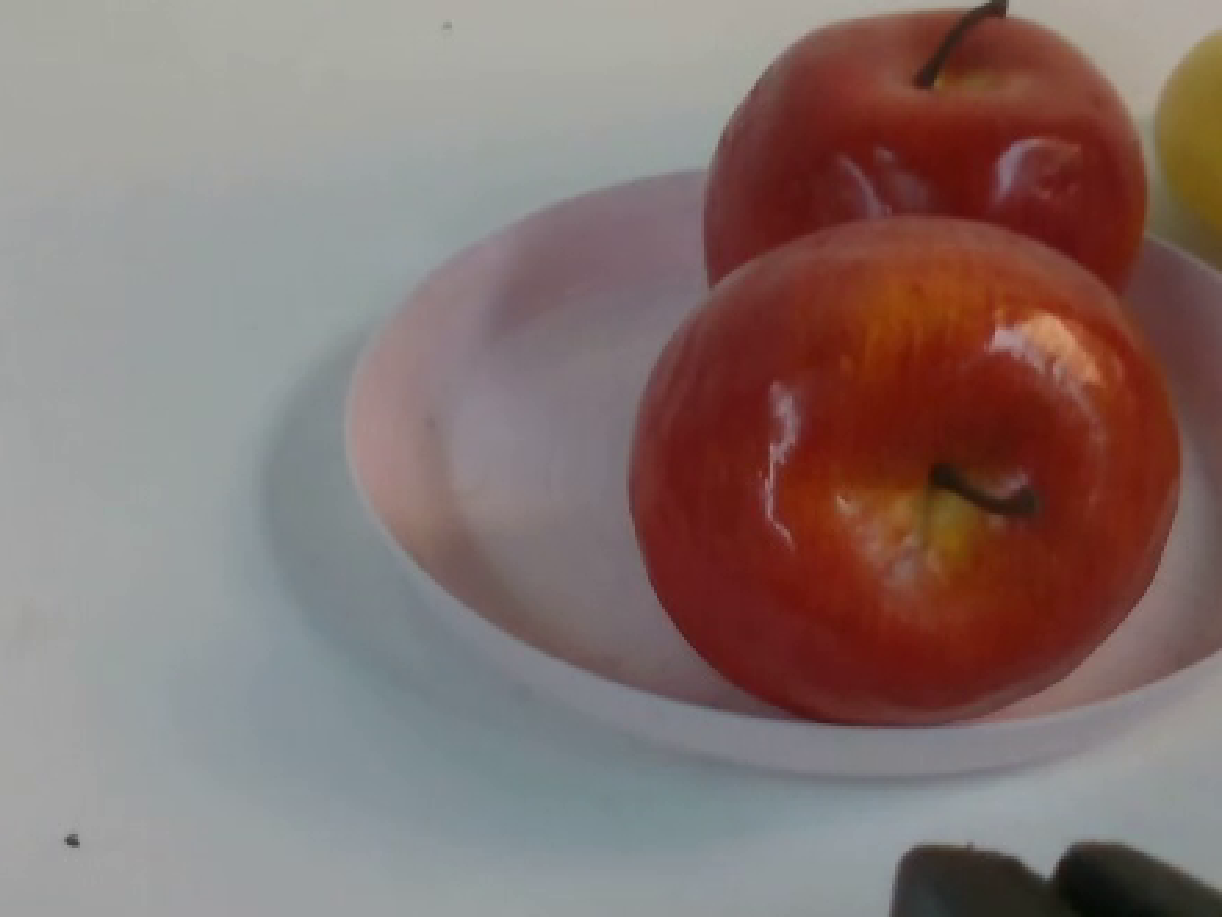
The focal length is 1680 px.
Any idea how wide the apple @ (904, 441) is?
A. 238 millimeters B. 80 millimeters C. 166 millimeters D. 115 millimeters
B
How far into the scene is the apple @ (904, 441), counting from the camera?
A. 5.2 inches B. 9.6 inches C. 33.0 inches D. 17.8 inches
B
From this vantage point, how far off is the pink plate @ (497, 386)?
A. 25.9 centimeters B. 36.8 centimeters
B
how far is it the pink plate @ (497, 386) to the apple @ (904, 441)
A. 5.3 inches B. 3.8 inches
A
